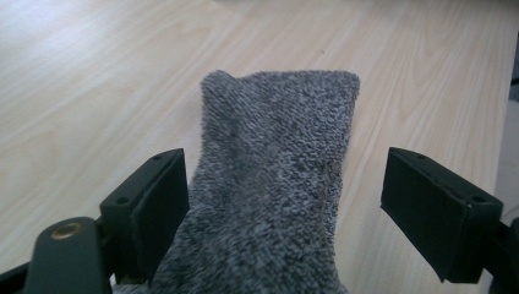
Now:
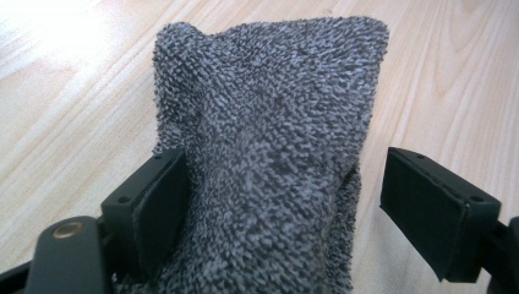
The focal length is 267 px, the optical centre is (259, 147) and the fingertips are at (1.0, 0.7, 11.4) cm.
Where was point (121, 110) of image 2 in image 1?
[168, 120]
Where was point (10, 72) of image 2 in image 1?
[86, 90]
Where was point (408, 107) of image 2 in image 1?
[378, 126]
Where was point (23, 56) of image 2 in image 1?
[96, 79]
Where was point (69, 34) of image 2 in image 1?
[128, 63]
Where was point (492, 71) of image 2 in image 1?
[443, 102]
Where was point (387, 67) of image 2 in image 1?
[364, 96]
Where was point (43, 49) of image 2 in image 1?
[110, 74]
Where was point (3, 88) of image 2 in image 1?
[82, 102]
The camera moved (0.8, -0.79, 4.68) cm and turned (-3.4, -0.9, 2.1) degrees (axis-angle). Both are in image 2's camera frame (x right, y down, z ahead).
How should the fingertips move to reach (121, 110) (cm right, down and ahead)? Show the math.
Same point in image 1: (168, 120)
Lens distortion: small
Without the rotation = (168, 120) rotated by (3.4, 0.9, -2.1) degrees = (171, 107)
Shift in x = 171 - 121 = 50 px
Pixels from centre = 171 - 259 = -88 px
Depth = (focal length * move right - pixels from centre * move ahead) / shift = (267 * 0.8 - (-88) * 4.68) / 50 = (213.6 - (-411.84)) / 50 = 625.44 / 50 = 12.5 cm
Right of the camera = (x - centre x) * depth / focal length = (121 - 259) * 12.5 / 267 = -6.5 cm
Down from the camera = (y - centre y) * depth / focal length = (110 - 147) * 12.5 / 267 = -1.7 cm
From the fingertips = (right, down, depth) - fingertips = (-6.5, -1.7, 12.5) - (1.0, 0.7, 11.4) = (-7.5, -2.4, 1.1) cm
Between the fingers? no
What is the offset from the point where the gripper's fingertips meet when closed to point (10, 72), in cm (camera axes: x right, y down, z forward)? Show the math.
Same point in image 1: (86, 90)
Lens distortion: small
Without the rotation = (86, 90) rotated by (3.4, 0.9, -2.1) degrees = (87, 80)
Shift in x = 87 - 10 = 77 px
Pixels from centre = 87 - 259 = -172 px
Depth = (focal length * move right - pixels from centre * move ahead) / shift = (267 * 0.8 - (-172) * 4.68) / 77 = (213.6 - (-804.96)) / 77 = 1018.56 / 77 = 13.2 cm
Right of the camera: about -12.5 cm
Down from the camera: about -3.7 cm
From the fingertips = (right, down, depth) - fingertips = (-12.5, -3.7, 13.2) - (1.0, 0.7, 11.4) = (-13.5, -4.4, 1.8) cm
Between the fingers? no
